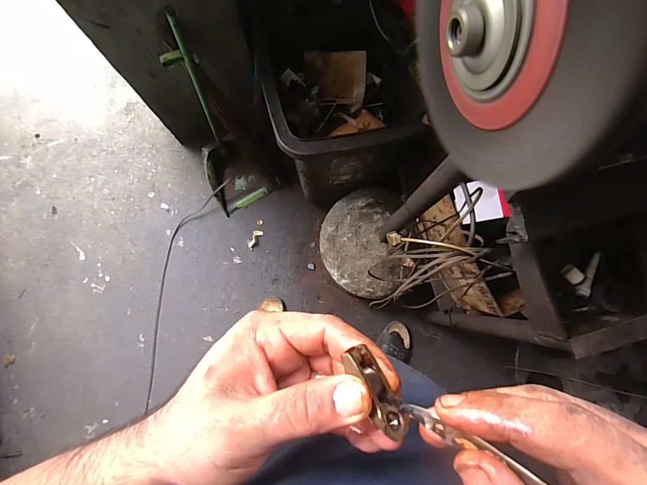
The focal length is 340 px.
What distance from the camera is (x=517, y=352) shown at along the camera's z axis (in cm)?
127.6

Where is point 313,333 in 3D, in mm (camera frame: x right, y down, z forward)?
(-5, 48, 175)

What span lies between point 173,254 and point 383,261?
2.874 ft

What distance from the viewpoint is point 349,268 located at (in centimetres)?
111.6

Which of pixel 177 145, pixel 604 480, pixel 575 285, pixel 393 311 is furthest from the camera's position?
pixel 177 145

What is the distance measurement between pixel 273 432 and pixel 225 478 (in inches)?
1.28

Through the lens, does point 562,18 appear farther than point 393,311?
No

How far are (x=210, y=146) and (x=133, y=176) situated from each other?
0.44 m

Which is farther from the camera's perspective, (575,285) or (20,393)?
(20,393)

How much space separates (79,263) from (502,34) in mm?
1773

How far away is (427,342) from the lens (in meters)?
1.32

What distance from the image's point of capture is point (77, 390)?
138.2 cm

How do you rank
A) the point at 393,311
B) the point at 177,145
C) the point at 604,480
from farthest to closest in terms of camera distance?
1. the point at 177,145
2. the point at 393,311
3. the point at 604,480

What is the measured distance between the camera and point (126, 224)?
1475mm

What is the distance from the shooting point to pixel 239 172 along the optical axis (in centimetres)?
141.5

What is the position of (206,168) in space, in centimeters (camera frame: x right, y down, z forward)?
(-46.9, -29.5, 136.1)

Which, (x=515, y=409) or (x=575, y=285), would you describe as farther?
(x=575, y=285)

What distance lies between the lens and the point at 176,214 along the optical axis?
56.73 inches

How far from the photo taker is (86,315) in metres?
1.42

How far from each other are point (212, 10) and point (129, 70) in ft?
1.08

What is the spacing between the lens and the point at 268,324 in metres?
0.18

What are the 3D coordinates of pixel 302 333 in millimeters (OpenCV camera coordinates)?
(-10, 48, 175)

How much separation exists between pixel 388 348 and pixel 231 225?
31.50 inches
